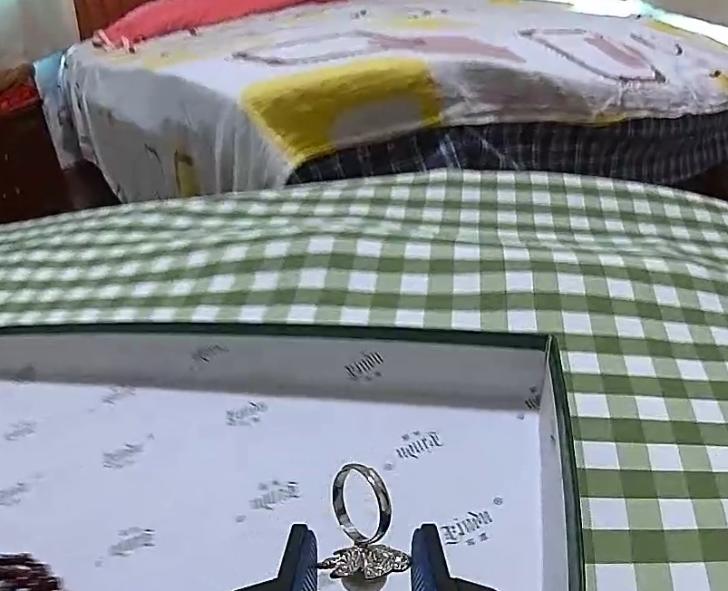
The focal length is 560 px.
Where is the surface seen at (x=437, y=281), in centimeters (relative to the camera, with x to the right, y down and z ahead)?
(4.0, -0.8, 30.7)

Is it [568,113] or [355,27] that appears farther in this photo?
[355,27]

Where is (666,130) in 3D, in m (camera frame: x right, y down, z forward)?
(0.518, -0.310, 0.847)

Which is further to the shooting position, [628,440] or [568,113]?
[568,113]

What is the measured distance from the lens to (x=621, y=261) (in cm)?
30.6

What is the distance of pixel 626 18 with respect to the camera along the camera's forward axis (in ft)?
4.154

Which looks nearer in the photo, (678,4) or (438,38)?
(438,38)

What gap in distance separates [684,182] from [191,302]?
1012 millimetres

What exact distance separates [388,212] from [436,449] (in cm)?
25.2

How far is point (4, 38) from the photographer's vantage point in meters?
1.782

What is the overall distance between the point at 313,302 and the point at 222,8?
1955mm

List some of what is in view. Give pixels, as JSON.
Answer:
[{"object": "ring", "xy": [361, 518]}]

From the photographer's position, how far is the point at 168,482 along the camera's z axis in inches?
8.13

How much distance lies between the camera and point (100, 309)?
330 millimetres

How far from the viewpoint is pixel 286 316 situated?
0.979ft

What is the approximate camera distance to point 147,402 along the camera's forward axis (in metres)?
0.248

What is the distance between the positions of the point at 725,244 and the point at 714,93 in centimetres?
77.4

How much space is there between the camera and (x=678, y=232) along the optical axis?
1.277 feet
